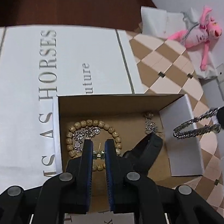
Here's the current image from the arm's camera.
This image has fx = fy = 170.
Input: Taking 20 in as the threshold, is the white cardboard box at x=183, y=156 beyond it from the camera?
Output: no
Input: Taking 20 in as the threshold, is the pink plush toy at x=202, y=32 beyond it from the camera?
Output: yes
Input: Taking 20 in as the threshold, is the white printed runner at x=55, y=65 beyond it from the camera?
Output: no
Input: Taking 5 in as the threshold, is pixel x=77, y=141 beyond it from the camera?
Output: yes
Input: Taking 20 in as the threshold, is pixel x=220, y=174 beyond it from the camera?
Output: no
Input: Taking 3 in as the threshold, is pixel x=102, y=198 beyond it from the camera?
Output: yes
